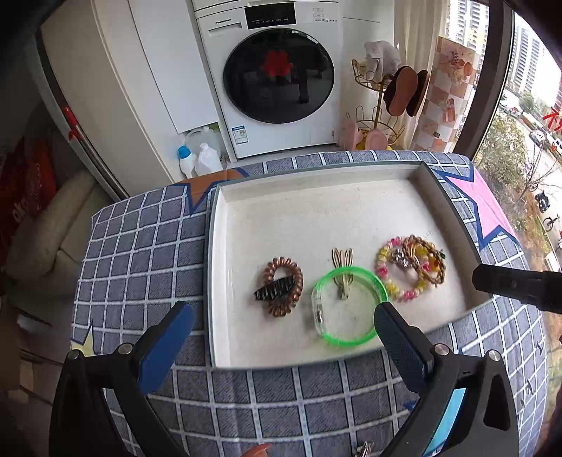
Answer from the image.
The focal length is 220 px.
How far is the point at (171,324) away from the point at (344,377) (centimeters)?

16.1 cm

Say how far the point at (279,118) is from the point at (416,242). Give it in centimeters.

96.2 cm

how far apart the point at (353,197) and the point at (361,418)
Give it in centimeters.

25.6 cm

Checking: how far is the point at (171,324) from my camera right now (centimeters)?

8.2 cm

